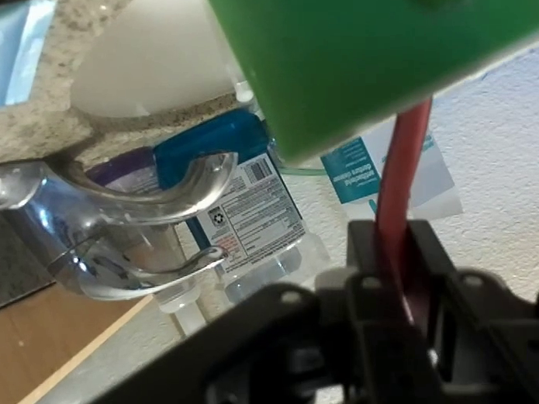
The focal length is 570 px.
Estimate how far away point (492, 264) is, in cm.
88.8
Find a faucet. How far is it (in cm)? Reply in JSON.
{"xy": [63, 212], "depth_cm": 39.1}
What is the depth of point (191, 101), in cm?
53.0
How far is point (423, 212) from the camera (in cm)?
71.3
